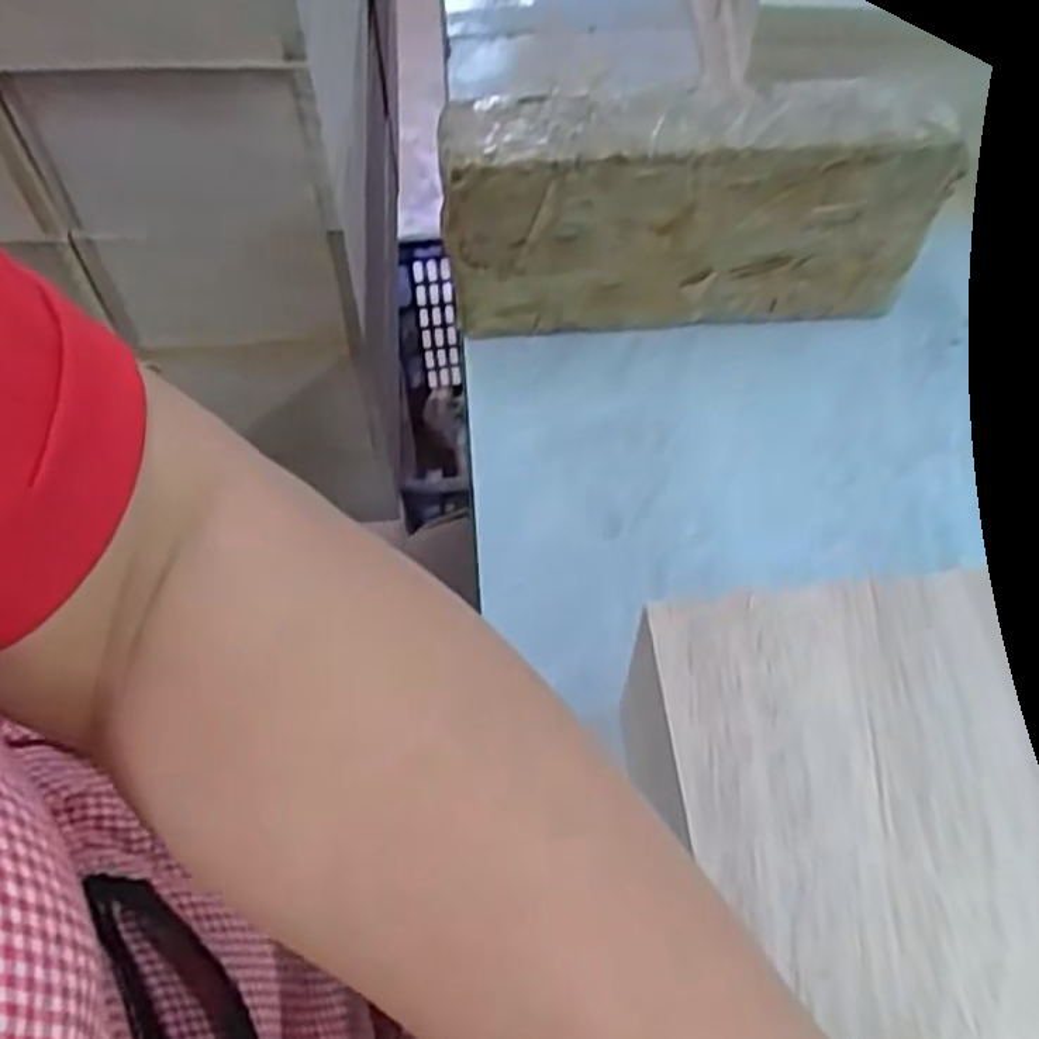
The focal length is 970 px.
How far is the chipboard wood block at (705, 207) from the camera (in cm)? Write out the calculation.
Edges: (442, 201), (962, 178)
Physical size: about 22.9 cm
Size in pixels = sqrt((962 - 442)^2 + (201 - 178)^2) = 521 px
Distance = focal length * physical size / size in pixels = 970 * 22.9 / 521 = 42.6 cm
